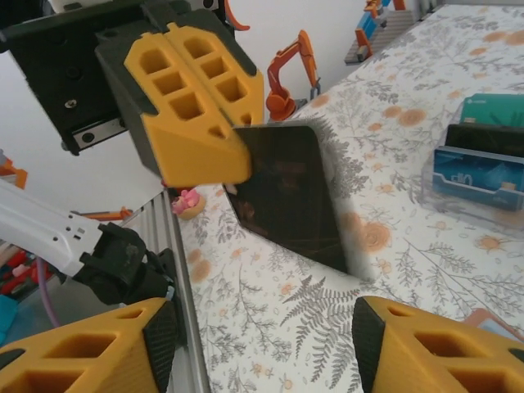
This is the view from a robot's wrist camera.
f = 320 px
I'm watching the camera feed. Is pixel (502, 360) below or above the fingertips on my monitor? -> below
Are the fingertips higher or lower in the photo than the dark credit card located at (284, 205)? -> lower
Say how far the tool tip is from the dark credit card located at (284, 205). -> roughly 0.037 m
